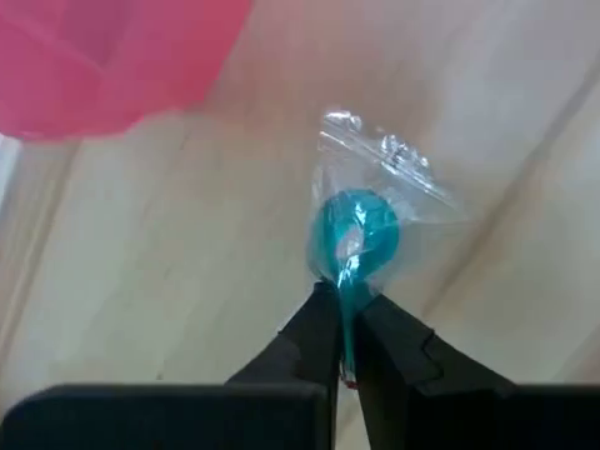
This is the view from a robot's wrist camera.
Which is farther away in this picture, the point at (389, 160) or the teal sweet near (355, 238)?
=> The more distant is the point at (389, 160).
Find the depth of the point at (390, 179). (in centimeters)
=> It's roughly 14.0 cm from the lens.
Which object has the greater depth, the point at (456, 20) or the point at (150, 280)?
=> The point at (150, 280) is the more distant one.
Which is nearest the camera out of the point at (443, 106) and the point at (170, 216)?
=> I'd say the point at (443, 106).
